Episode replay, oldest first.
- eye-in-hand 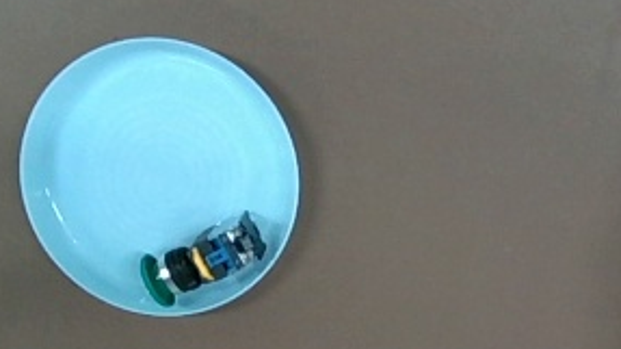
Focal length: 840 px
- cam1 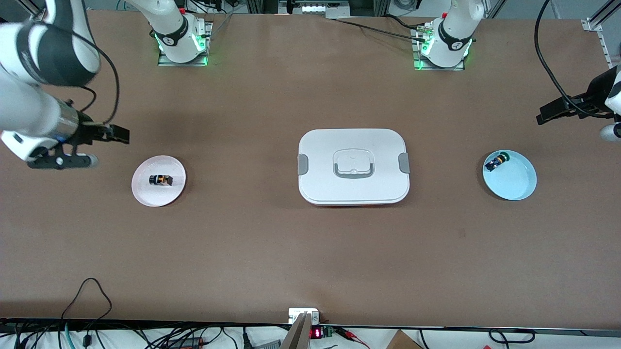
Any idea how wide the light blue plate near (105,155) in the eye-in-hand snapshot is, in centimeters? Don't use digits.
nineteen centimetres
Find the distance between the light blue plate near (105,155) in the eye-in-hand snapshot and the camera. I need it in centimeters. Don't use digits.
fifty-seven centimetres
